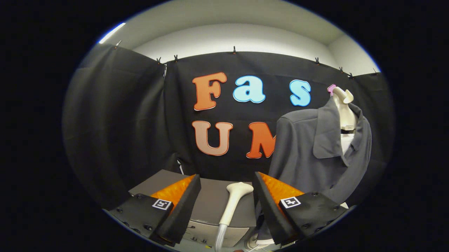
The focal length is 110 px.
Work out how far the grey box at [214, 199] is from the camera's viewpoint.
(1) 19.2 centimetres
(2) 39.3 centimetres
(2)
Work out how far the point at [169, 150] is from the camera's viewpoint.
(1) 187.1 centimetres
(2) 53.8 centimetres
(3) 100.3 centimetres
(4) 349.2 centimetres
(3)
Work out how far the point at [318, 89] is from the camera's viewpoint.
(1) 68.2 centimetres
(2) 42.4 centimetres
(1)
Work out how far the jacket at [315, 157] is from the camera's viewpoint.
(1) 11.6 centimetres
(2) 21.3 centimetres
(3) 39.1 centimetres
(2)
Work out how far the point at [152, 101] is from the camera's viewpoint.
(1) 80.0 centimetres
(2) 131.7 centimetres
(1)
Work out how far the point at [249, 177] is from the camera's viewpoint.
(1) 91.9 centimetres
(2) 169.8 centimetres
(1)
